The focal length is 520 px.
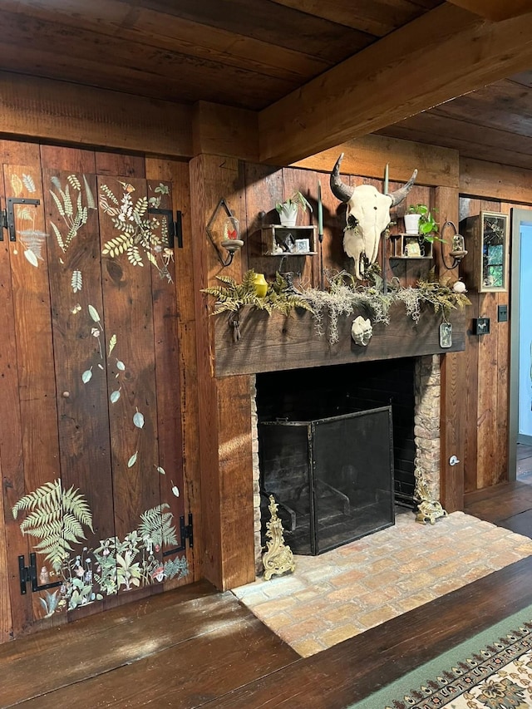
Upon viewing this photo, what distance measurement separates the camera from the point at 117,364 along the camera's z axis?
2352 millimetres

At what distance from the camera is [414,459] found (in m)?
3.36

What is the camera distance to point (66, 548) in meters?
2.26

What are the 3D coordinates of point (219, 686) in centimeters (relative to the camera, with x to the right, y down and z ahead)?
(-17, 119, 186)

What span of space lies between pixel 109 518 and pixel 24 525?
35cm

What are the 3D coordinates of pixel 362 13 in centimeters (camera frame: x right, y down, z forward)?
(31, -110, 167)

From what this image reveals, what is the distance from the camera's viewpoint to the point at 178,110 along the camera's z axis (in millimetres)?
2393

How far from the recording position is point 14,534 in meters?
2.15

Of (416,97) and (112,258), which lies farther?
(112,258)

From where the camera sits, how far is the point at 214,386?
240 centimetres

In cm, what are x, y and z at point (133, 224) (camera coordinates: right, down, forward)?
(-60, -59, 235)

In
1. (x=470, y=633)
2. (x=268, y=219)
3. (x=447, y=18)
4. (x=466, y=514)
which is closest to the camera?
(x=447, y=18)

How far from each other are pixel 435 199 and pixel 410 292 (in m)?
0.74

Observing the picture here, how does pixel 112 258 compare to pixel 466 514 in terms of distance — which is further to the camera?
pixel 466 514

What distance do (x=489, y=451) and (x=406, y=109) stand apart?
2785mm

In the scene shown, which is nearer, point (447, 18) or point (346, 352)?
point (447, 18)

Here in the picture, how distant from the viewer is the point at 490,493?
3.71 m

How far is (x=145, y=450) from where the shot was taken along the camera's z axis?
8.00 feet

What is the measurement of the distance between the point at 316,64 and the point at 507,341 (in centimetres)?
270

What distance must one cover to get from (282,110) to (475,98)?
91cm

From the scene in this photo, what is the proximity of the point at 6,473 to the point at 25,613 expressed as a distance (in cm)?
61

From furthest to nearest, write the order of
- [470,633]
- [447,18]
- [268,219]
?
[268,219], [470,633], [447,18]

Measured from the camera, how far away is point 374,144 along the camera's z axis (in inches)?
115
